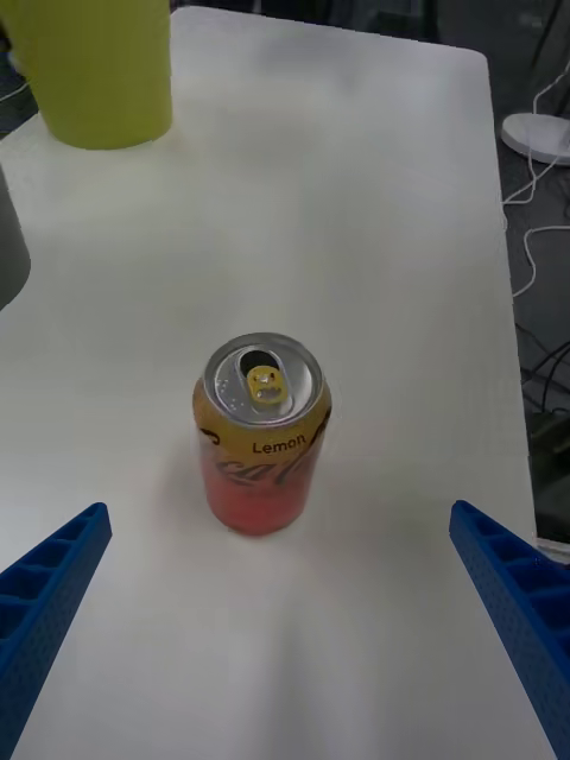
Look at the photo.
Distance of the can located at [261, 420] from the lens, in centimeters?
about 20.2 cm
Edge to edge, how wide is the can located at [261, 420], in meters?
about 0.060 m
